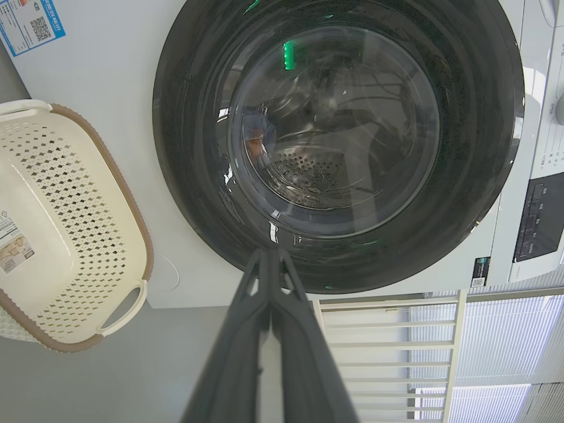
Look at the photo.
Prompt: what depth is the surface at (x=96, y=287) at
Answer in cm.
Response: ~44 centimetres

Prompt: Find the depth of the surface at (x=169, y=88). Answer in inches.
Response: ~14 inches

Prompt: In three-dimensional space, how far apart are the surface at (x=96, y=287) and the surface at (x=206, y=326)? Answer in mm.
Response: ~511 millimetres

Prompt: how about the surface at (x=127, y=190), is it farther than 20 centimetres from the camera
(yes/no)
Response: yes

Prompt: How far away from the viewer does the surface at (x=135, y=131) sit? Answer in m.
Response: ~0.42 metres

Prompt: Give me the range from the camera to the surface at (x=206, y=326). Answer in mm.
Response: ~892 millimetres

